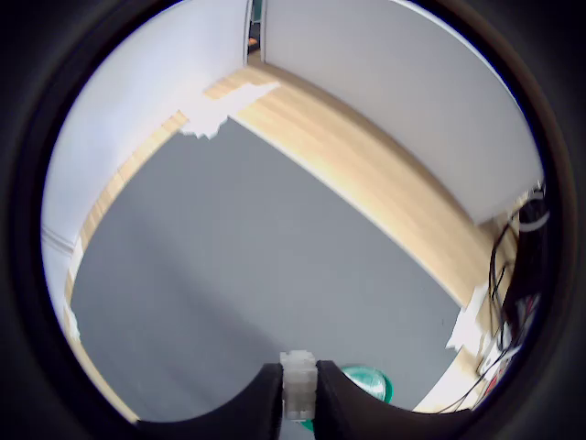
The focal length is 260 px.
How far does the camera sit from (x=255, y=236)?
0.660 feet

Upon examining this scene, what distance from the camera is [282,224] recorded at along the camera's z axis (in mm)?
206

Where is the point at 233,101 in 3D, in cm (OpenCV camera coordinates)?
(-6.8, -13.9, 24.4)

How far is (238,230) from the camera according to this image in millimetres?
201

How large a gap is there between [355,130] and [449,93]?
0.126m

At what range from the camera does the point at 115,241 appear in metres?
0.187

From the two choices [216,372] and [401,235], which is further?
[401,235]

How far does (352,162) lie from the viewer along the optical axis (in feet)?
0.751

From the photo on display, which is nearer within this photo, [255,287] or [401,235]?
[255,287]

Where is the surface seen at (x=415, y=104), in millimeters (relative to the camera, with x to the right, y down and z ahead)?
(109, -112, 180)

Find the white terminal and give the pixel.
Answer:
(298, 382)

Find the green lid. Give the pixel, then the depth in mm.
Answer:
(366, 380), 165 mm

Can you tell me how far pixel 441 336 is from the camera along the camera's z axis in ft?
0.602

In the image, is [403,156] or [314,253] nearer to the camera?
[314,253]

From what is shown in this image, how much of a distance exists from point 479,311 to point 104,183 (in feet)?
1.499

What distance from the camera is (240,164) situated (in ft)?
0.719

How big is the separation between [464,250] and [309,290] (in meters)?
0.173

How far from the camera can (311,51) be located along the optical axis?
0.682ft

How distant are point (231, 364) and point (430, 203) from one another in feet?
0.766
